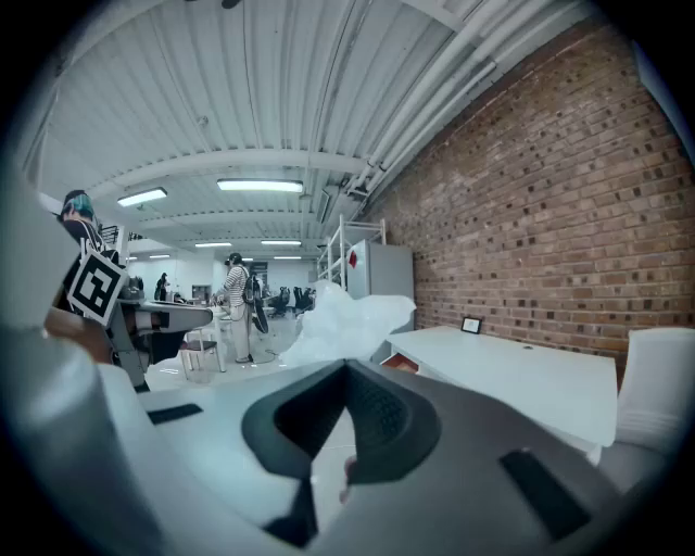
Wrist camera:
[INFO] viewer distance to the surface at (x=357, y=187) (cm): 232
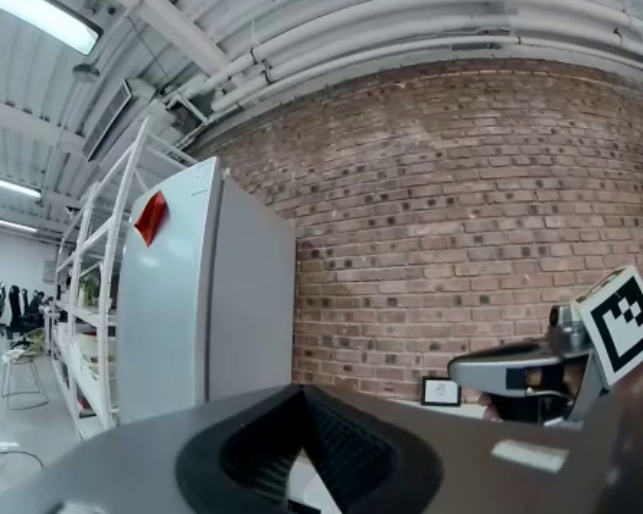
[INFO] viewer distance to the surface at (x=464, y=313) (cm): 75
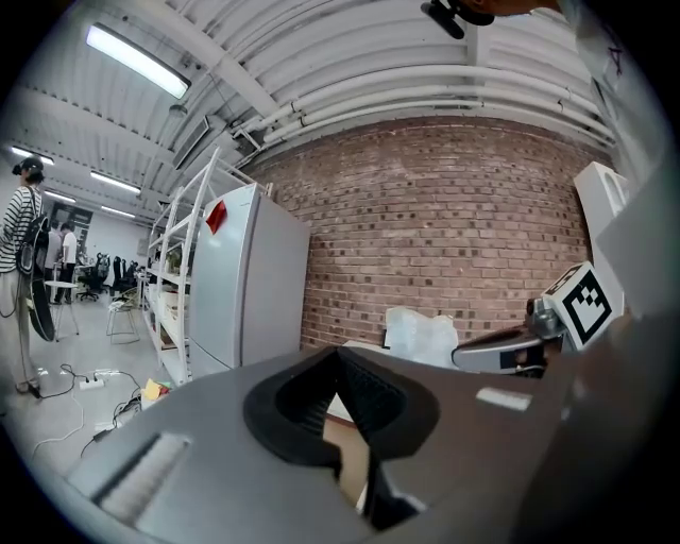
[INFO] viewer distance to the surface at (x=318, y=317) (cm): 110
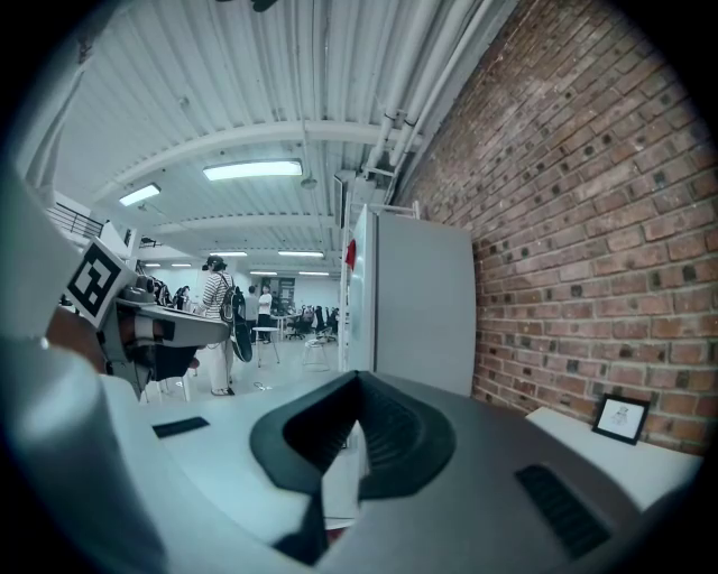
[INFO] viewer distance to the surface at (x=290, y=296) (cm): 399
